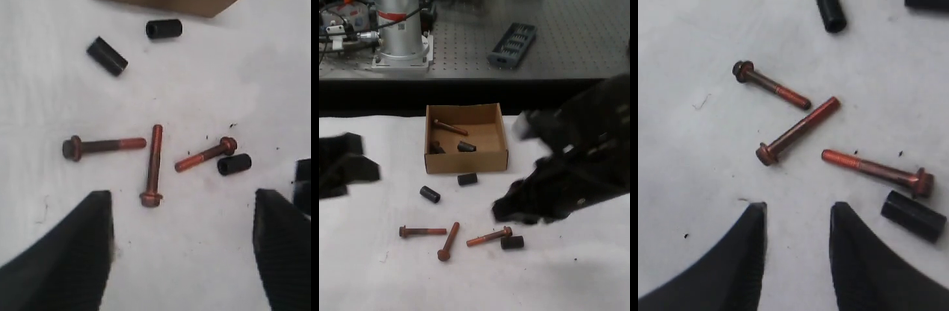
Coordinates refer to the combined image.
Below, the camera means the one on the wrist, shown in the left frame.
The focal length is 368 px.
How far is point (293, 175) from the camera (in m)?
0.439
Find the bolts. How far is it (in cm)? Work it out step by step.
Position in the image: (155, 164)
Endpoints: (151, 138), (151, 207)
Apparent size = 207 − 138 = 69 px
True size ≈ 6.2 cm
Distance = focal length × true size / apparent size = 368 × 6.2 / 69 = 33.1 cm
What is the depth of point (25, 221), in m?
0.267
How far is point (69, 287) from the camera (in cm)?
7.7
